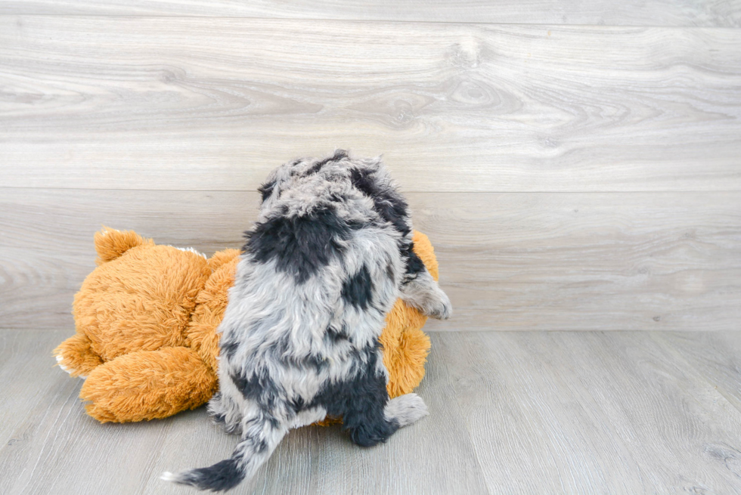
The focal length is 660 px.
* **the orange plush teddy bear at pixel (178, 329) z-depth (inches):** 30
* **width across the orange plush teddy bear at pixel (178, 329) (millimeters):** 179
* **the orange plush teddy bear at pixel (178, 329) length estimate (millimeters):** 410
